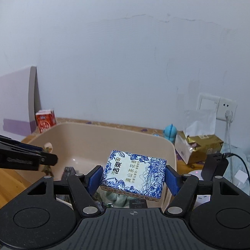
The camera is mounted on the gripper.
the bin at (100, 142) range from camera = 344 mm
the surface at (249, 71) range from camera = 371 mm
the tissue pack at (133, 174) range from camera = 120 mm
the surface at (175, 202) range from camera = 60 mm
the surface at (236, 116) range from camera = 456 mm
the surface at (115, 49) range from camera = 492 mm
